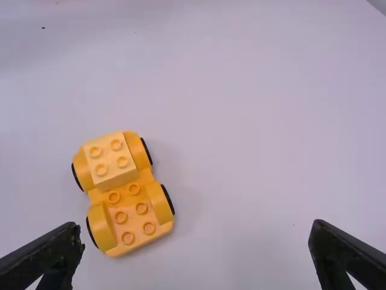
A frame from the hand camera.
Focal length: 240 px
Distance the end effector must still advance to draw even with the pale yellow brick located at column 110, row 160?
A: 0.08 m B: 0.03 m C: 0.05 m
A
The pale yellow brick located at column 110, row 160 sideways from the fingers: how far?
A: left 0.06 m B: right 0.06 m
A
